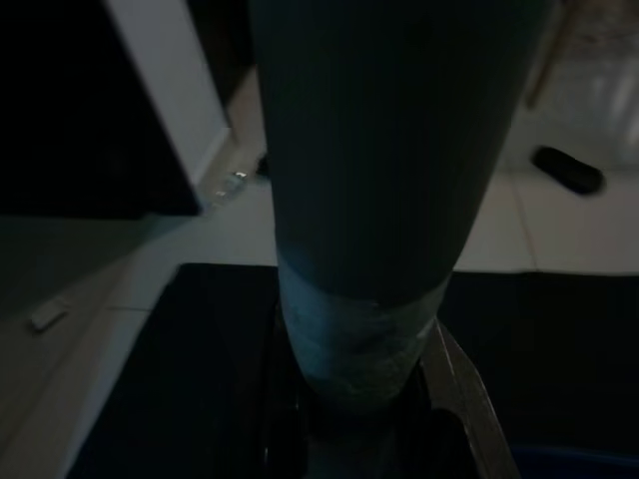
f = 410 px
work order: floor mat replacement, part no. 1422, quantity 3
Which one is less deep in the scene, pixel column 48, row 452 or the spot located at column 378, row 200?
the spot located at column 378, row 200
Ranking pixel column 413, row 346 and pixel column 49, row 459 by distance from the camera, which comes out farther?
pixel column 49, row 459
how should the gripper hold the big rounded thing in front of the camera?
grip it evenly from both sides
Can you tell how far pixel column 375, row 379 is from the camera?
2.5 inches
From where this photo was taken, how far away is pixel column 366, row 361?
2.4 inches
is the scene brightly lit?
no, it's very dim.
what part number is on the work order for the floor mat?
the part number is 1422.
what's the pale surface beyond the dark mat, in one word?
floor
